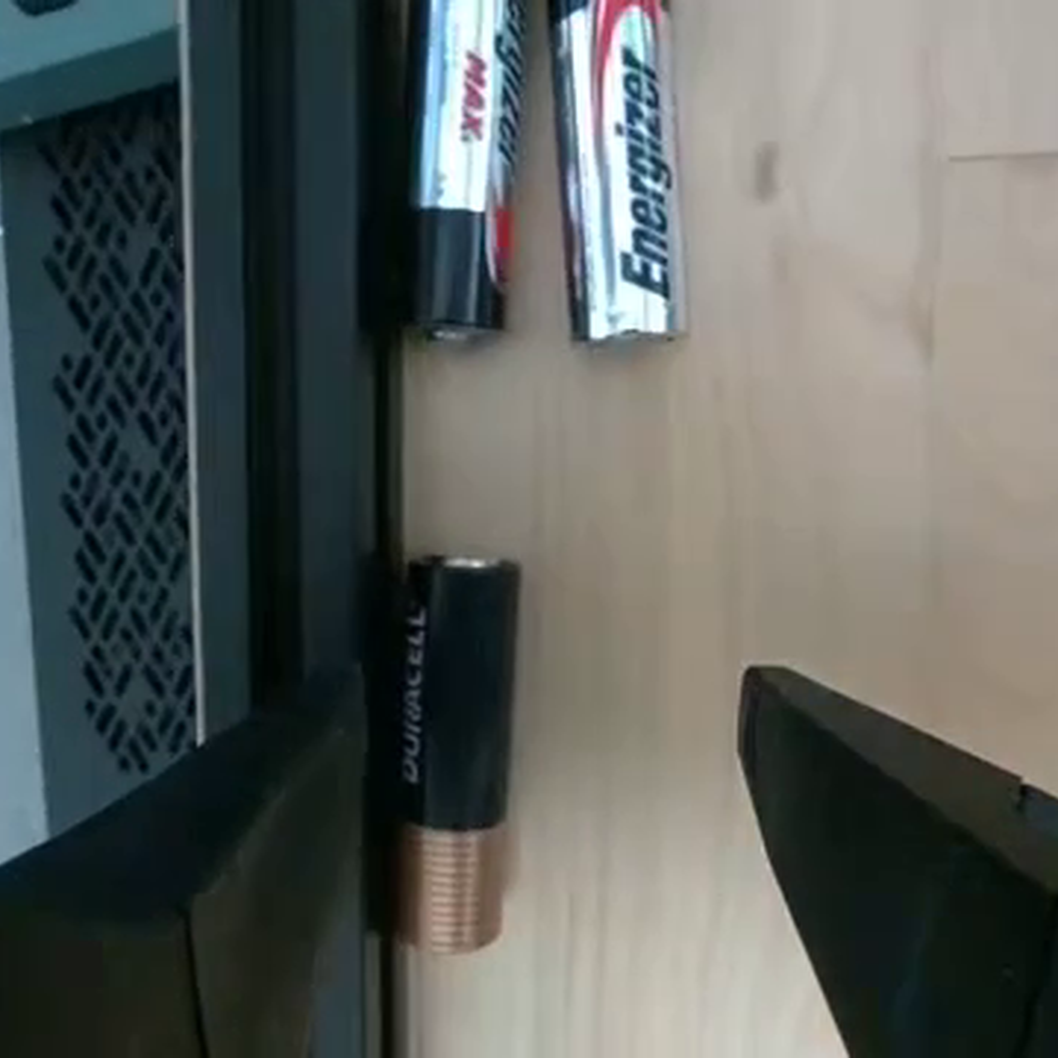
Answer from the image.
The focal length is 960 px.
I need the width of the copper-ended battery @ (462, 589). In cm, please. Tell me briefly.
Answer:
To grasp the copper-ended battery @ (462, 589), the gripper must open about 1.4 centimeters.
